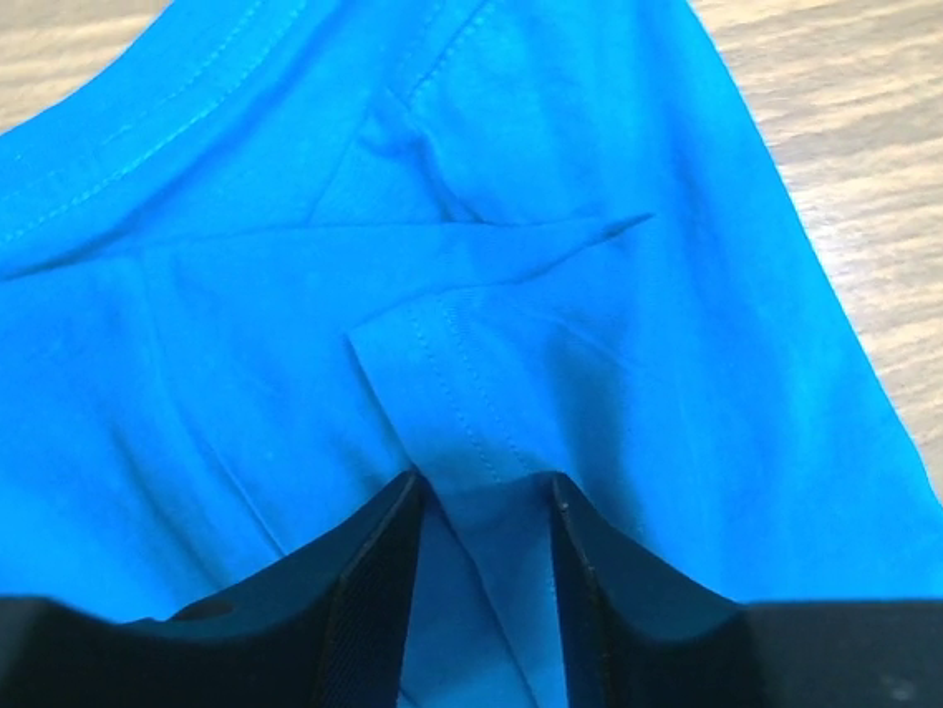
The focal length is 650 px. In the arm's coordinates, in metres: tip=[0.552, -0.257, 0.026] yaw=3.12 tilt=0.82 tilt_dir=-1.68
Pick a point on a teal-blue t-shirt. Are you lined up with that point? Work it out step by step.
Teal-blue t-shirt: pixel (328, 247)
Where the gripper would land if lowered straight down: (483, 477)
Error right in the image: about -0.034 m
Error up in the image: about 0.052 m
Image right, in the arm's axes = (cos(yaw), sin(yaw)) = (cos(3.12), sin(3.12)) = (-1.000, 0.022)
Image up, in the arm's axes = (-sin(yaw), cos(yaw)) = (-0.022, -1.000)
Move = error right * image right + error up * image up = -0.034 * (-1.000, 0.022) + 0.052 * (-0.022, -1.000) = (0.033, -0.053) m
Target = tip + move = (0.552, -0.257) + (0.033, -0.053) = (0.585, -0.310) m
Distance to move = sqrt(0.033^2 + (-0.053)^2) = 0.062 m
Lined up (within 0.02 m)? 0.062 >= 0.02, so no
